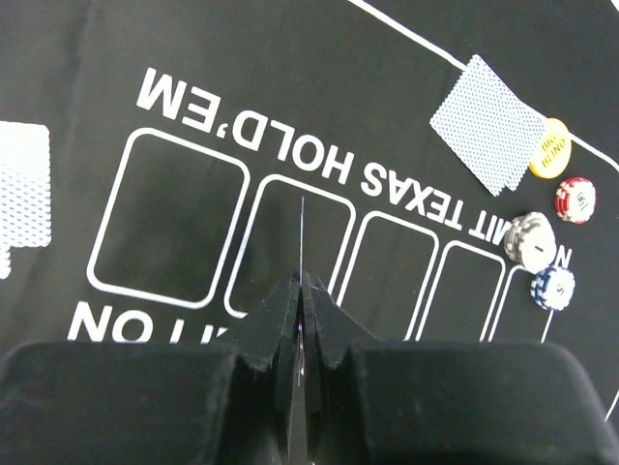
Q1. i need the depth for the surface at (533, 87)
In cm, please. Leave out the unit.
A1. 31.4

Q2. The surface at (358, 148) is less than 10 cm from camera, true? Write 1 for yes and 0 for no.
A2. 0

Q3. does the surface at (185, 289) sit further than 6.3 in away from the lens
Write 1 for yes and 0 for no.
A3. 1

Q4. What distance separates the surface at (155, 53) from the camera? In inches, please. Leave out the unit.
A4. 8.2

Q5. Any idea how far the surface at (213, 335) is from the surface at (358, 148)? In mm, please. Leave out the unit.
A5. 156

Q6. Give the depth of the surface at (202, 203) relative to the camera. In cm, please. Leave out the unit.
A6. 22.7

